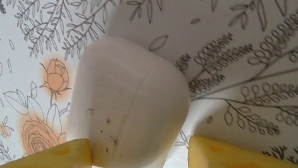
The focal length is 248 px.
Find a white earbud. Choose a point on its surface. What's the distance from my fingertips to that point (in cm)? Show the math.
Where the fingertips would meet: at (140, 148), depth: about 9.3 cm
White earbud: at (129, 105), depth: about 8.0 cm
Forward = object depth - fingertip depth = 8.0 - 9.3 = -1.3 cm
Right of the fingertips: about -0.4 cm
Down from the fingertips: about -1.9 cm
Distance = sqrt(forward^2 + right^2 + down^2) = sqrt((-1.3)^2 + (-0.4)^2 + (-1.9)^2) = 2.3 cm
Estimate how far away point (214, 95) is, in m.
0.084
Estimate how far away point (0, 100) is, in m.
0.169
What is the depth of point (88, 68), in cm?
8.7
